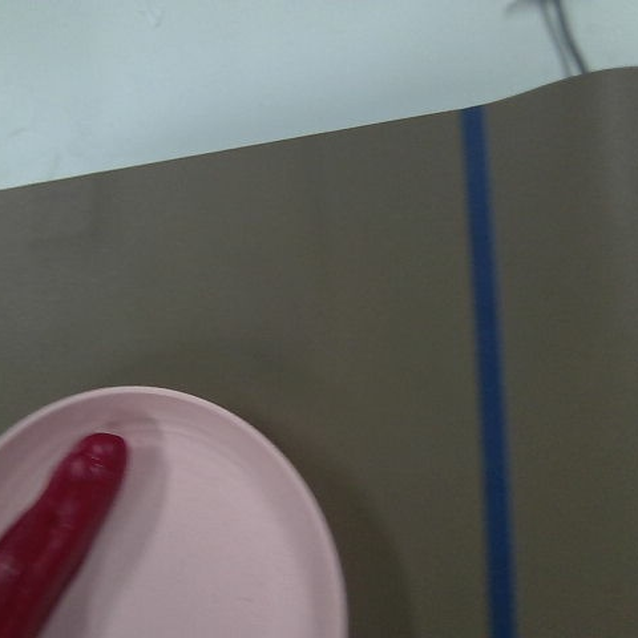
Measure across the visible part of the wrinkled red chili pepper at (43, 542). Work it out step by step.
Real span: about 3.4 cm
Edges: (14, 524), (79, 565)
Span in the image = sqrt((79 - 14)^2 + (565 - 524)^2) = 77 px
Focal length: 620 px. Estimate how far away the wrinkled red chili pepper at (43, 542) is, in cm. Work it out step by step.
Distance from the camera = focal length * real span / span in the image = 620 * 3.4 / 77 = 27.4 cm
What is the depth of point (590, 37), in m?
0.371
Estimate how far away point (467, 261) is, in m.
0.273
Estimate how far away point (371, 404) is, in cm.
27.4
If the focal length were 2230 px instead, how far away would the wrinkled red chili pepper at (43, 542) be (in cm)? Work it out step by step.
Distance from the camera = focal length * real span / span in the image = 2230 * 3.4 / 77 = 98.5 cm
